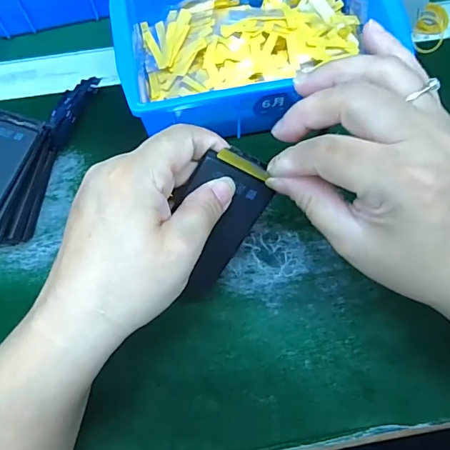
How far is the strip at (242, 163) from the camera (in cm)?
22.5
